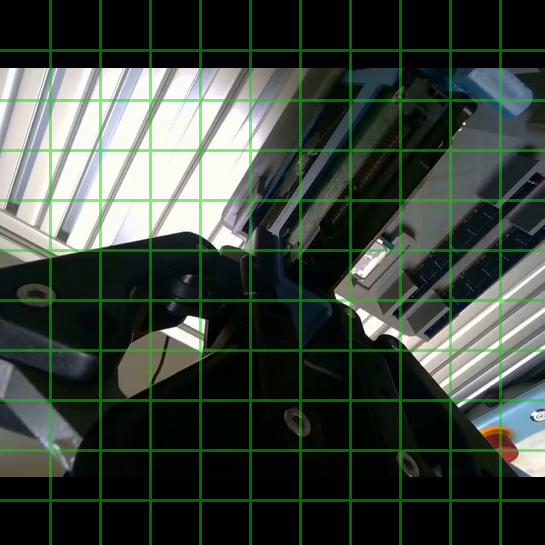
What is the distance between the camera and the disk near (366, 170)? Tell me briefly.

I'd estimate 0.119 metres.

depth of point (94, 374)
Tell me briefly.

Depth: 0.065 metres.

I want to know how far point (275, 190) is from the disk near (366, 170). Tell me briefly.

Looks like 0.108 metres.

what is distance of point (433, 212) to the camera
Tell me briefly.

Somewhere near 0.249 metres.

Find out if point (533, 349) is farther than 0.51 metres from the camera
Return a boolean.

False

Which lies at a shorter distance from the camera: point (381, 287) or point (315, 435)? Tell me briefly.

It's point (315, 435).

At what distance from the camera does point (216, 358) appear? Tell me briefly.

About 0.080 metres.

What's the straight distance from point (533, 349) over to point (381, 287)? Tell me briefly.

I get 0.183 metres.

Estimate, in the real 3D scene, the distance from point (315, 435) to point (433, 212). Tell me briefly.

Approximately 0.230 metres.

